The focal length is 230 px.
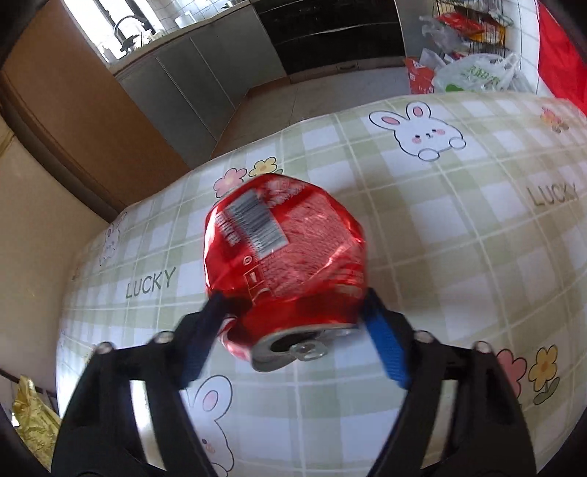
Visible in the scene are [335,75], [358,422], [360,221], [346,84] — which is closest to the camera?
[358,422]

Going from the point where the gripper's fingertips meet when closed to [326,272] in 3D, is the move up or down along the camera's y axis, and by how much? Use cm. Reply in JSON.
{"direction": "up", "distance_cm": 2.0}

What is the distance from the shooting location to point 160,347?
0.212ft

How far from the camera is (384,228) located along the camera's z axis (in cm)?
14.8

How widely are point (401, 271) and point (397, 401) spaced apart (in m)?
0.081

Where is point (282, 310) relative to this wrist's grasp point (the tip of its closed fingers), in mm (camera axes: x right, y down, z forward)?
(-6, -5, -39)

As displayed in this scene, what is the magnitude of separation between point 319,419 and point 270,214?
123 millimetres

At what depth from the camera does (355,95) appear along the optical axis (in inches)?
43.93

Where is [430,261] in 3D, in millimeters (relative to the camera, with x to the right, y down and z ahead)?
(87, 17, 125)

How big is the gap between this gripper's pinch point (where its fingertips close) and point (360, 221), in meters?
0.072

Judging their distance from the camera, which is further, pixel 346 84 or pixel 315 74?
pixel 315 74

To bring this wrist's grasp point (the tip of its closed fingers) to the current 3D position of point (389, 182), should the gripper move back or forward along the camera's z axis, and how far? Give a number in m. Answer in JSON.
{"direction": "forward", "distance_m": 0.036}

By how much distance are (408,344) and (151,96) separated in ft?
3.550

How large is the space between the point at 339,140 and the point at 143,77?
963 mm

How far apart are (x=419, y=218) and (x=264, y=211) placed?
107 millimetres

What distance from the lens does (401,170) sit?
167 millimetres

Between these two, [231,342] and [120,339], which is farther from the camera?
[120,339]

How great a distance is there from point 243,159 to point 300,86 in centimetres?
152.3

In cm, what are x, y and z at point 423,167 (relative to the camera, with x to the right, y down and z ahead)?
(10.8, -5.7, 16.0)

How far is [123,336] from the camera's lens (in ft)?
0.611

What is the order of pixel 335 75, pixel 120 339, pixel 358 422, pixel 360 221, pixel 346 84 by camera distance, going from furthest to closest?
pixel 335 75
pixel 346 84
pixel 120 339
pixel 360 221
pixel 358 422

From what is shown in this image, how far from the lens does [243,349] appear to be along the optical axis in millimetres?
93

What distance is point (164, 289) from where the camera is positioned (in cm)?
19.5

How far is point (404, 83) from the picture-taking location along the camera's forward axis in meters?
1.045

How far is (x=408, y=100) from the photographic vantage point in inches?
8.33

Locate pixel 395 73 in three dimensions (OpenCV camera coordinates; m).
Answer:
(0.698, -1.113, 1.138)

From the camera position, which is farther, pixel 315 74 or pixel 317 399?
pixel 315 74
